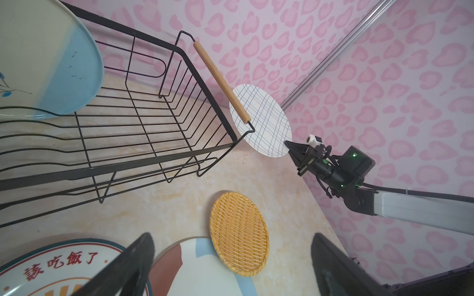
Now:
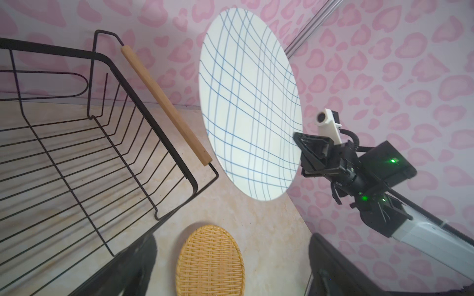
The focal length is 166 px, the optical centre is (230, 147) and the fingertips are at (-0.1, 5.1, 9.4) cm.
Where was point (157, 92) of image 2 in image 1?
[214, 69]
